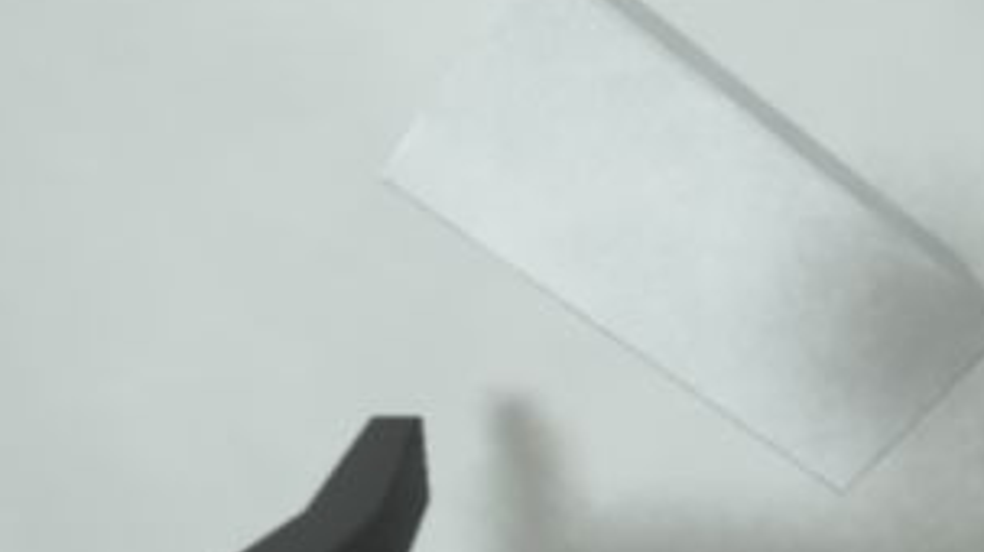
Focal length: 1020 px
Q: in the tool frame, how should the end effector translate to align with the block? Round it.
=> Left: 0 cm, up: 3 cm.
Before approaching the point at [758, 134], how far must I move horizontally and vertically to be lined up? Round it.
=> Right: 0 cm, up: 4 cm.
